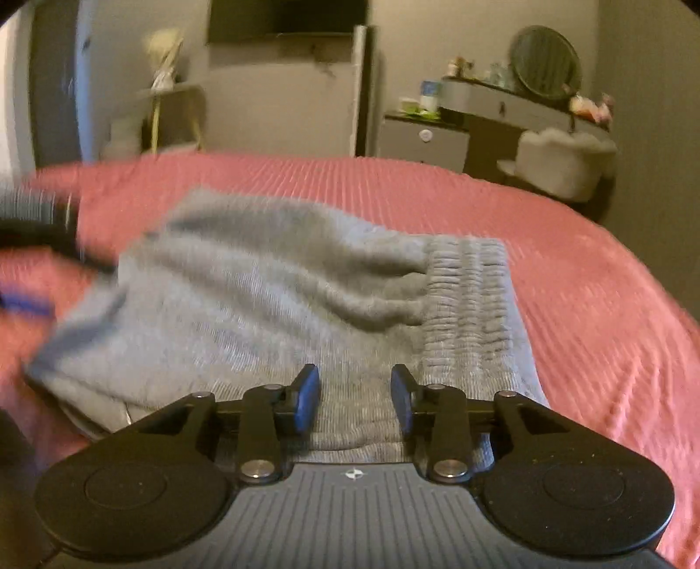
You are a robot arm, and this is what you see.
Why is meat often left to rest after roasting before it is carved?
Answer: Resting helps the meat keep more of its juices when it is cut.
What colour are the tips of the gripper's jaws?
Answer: Blue
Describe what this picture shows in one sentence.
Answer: A gripper's two jaws are in front of a folded grey piece of fabric lying on a pink bedspread, with a dressing table and a round mirror in the background.
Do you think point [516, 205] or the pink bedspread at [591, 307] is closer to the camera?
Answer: pink bedspread at [591, 307]
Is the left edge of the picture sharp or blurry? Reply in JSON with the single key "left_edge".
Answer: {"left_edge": "blurry"}
